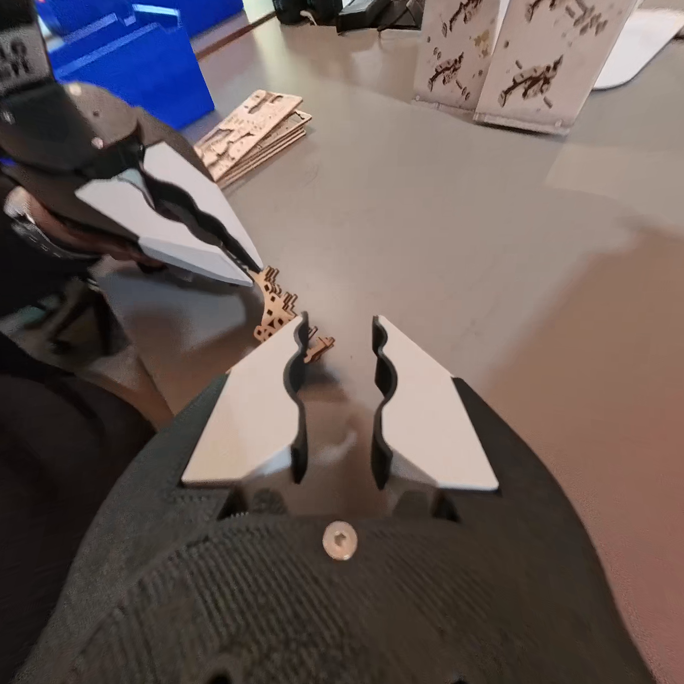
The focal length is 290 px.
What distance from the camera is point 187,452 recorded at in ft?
0.225

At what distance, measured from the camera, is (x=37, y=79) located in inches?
6.47

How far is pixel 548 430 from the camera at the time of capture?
14.7 centimetres

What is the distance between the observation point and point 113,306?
10.73 inches

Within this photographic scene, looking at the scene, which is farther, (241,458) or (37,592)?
(37,592)

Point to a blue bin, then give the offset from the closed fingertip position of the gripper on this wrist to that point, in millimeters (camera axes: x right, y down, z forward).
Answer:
(140, 70), offset (-265, -343, 225)

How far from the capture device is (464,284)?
7.95 inches

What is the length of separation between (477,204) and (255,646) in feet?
0.919

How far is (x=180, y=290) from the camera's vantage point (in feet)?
0.865

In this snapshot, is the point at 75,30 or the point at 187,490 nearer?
the point at 187,490

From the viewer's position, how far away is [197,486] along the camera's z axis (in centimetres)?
6.2

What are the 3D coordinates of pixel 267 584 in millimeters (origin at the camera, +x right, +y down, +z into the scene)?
(-12, 38, 45)

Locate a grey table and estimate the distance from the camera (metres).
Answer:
[425,229], 0.236 metres

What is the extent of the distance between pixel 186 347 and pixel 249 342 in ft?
0.181

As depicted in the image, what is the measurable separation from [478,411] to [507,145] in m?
0.296

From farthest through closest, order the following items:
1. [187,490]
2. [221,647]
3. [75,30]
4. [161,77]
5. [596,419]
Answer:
1. [75,30]
2. [161,77]
3. [596,419]
4. [187,490]
5. [221,647]

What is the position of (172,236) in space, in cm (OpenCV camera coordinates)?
(-9.9, -6.2, 16.9)

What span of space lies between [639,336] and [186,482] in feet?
0.738

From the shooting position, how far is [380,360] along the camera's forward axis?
0.106m
